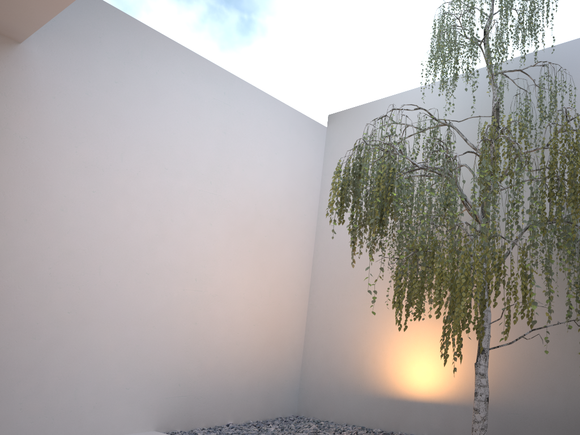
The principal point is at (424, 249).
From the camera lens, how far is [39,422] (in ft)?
10.3

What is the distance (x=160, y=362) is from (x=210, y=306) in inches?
23.7

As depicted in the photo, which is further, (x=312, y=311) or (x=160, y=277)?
(x=312, y=311)

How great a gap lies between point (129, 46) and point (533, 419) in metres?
4.33

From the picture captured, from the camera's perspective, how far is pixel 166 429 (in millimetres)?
3822

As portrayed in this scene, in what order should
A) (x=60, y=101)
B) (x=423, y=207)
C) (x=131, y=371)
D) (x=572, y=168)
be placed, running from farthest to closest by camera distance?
(x=131, y=371) → (x=60, y=101) → (x=423, y=207) → (x=572, y=168)

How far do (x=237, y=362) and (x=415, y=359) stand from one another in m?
1.65

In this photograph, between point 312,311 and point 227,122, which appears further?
point 312,311

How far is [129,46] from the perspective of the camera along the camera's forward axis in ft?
12.3

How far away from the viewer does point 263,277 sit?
15.4ft

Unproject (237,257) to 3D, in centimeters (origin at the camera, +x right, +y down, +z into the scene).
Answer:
(-175, 7, 446)

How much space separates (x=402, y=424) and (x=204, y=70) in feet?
12.0

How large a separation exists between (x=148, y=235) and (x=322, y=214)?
6.20 ft

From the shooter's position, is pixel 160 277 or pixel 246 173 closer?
pixel 160 277

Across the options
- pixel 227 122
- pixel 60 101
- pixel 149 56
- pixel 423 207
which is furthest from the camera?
pixel 227 122

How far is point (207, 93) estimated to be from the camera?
4295 mm

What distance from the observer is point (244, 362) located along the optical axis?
4464mm

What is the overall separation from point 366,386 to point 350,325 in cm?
62

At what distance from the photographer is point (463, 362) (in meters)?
4.04

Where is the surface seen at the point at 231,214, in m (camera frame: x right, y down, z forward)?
(-1.80, -0.32, 4.44)

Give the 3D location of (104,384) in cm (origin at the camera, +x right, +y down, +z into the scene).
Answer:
(-231, 98, 346)

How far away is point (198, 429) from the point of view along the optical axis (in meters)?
4.00

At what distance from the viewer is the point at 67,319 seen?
130 inches
